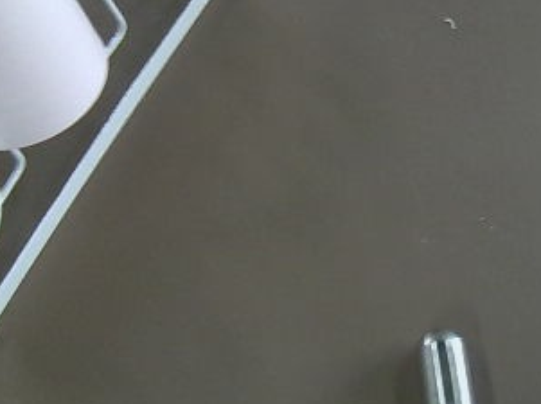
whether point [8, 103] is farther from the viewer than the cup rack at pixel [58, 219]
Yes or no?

No.

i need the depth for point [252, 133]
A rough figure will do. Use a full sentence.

Looking through the camera, point [252, 133] is about 17 inches away.

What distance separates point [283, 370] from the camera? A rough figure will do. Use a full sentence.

The depth of point [283, 370] is 16 inches.

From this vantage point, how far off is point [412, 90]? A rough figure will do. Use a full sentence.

From where the picture was taken, point [412, 90] is about 17 inches away.

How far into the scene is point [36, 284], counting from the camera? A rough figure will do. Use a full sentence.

The camera sees point [36, 284] at a depth of 17 inches.

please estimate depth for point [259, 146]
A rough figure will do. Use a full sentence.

The distance between the lens and point [259, 146] is 17 inches.

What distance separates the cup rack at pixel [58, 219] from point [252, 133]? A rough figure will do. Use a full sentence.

Going straight from the cup rack at pixel [58, 219] to point [252, 133] covers 4 inches.

